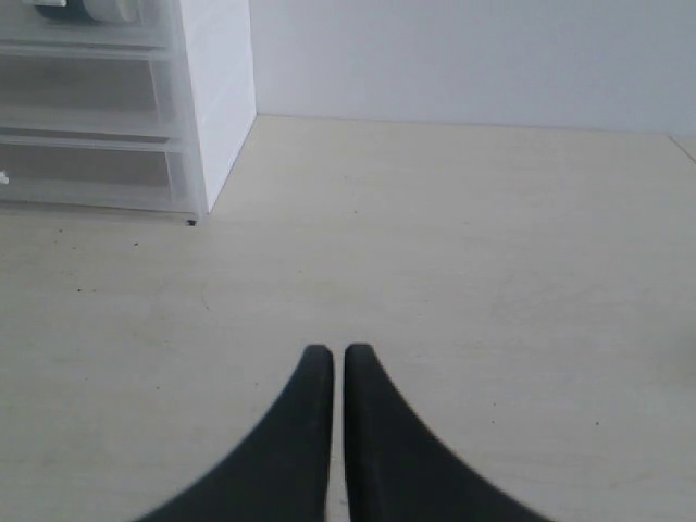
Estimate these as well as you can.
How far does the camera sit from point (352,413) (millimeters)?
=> 90
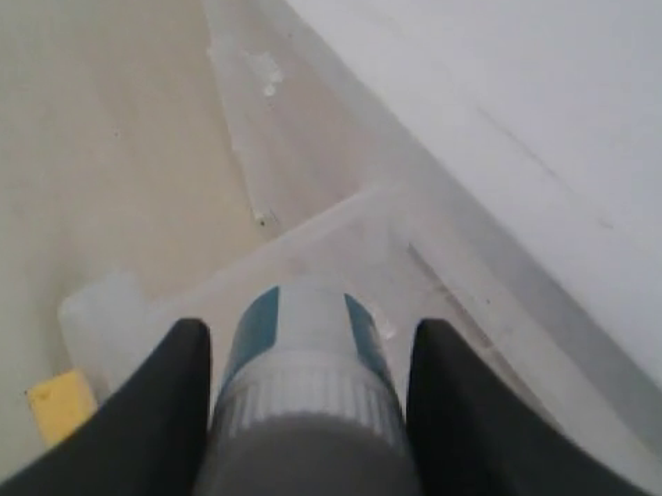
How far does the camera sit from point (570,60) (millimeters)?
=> 189
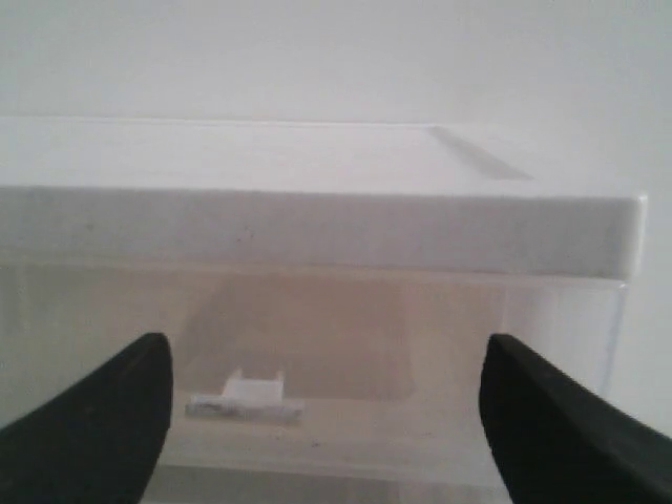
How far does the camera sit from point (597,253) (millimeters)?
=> 115
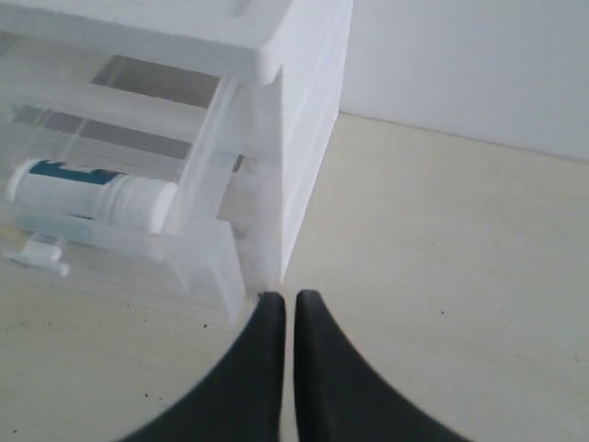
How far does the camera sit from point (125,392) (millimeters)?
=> 332
